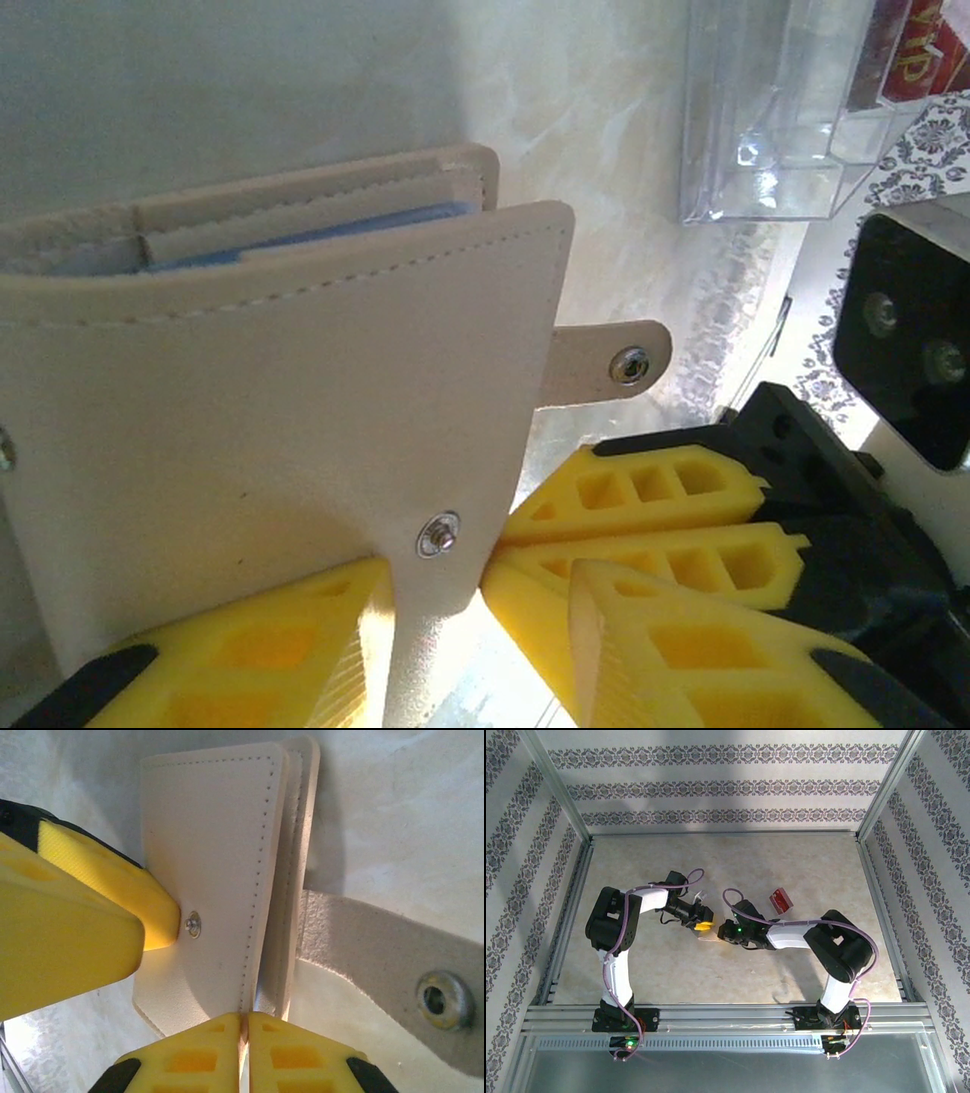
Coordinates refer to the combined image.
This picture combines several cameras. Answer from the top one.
What move in the plane perpendicular to the gripper's axis makes the tool tip face the tan card holder at pixel [273, 394] head-on?
A. 0.9 inches to the left; 1.6 inches down
B. 0.9 inches to the left; 1.6 inches up
C. 0.9 inches to the right; 1.6 inches down
D. 0.9 inches to the right; 1.6 inches up
-> B
how much further does the gripper need to advance to be level with the red card at pixel [917, 46]
A. 11.7 inches
B. 21.0 inches
C. 37.7 inches
D. 6.5 inches
-> D
left or right of the jaws: the red card at pixel [917, 46]
A. right
B. left
-> A
